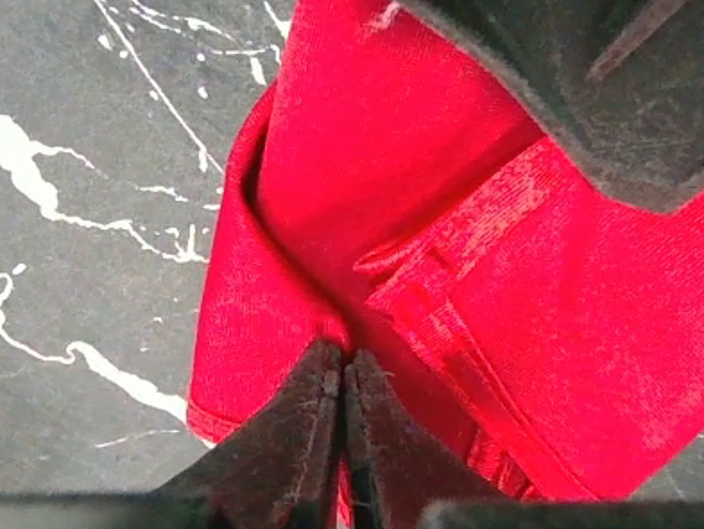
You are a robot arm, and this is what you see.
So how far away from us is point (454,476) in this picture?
8.6 cm.
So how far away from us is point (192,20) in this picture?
14.1 cm.
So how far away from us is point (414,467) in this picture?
8.7 cm.
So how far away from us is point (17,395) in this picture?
18.9 cm.
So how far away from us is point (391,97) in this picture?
12.6 cm.
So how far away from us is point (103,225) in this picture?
16.3 cm.
